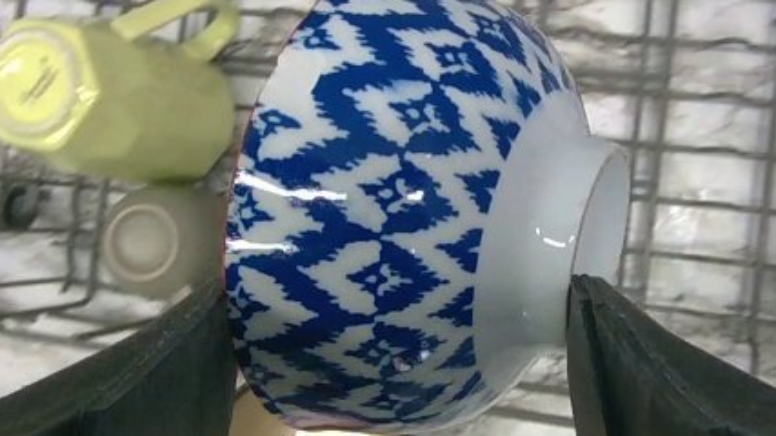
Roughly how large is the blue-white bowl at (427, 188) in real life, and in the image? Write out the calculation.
True size ≈ 9.6 cm
Edges: (330, 425), (514, 12)
Apparent size = √((514 − 330)² + (425 − 12)²) = 452 px
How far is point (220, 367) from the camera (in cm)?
12.9
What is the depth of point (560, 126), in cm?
15.0
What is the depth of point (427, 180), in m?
0.13
